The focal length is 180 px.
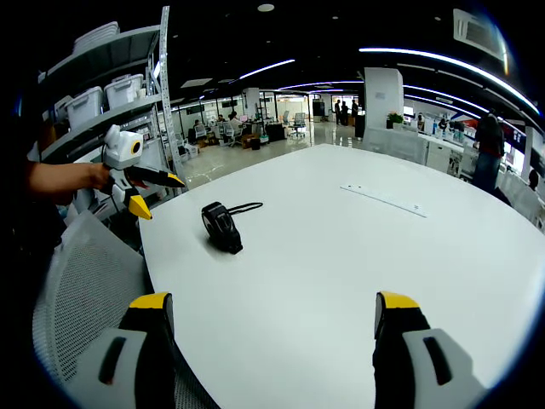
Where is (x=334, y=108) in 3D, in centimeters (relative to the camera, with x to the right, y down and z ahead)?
(201.4, -353.7, 526.3)

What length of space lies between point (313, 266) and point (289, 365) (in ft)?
0.576

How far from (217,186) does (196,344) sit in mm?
560

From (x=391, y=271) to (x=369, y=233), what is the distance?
109mm

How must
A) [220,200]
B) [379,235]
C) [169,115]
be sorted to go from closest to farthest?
1. [379,235]
2. [220,200]
3. [169,115]

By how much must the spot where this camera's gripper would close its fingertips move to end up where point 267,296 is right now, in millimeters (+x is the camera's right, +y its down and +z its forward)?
(-16, 69, 131)

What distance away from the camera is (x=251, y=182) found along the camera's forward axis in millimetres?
648

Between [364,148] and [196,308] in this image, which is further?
[364,148]

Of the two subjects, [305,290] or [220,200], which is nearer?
[305,290]

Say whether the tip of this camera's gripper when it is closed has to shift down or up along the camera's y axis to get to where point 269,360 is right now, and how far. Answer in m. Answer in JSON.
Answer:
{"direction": "down", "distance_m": 0.124}

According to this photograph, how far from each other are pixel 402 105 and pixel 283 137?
3835mm

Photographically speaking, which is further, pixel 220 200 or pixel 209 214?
pixel 220 200

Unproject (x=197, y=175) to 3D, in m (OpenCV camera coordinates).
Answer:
(-1.535, -0.686, 3.234)

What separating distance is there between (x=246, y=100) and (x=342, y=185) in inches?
238.71

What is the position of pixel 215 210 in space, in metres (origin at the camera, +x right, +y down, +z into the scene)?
(-0.117, 0.000, 0.333)

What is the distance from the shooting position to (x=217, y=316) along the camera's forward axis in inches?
8.93

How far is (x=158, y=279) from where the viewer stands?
0.286m

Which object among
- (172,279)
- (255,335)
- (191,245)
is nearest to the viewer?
(255,335)

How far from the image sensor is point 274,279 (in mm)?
284

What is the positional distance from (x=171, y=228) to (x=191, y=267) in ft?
0.602

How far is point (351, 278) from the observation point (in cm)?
26.5

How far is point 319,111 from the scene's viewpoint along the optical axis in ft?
17.200

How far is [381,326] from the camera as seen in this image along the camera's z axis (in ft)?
0.218

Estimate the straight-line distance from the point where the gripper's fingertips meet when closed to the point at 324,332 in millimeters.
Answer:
136

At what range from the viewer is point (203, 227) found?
0.432 metres

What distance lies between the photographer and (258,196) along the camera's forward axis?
0.548 metres

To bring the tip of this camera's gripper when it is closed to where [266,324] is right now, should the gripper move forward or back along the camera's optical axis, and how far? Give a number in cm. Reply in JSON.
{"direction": "forward", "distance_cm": 9.0}
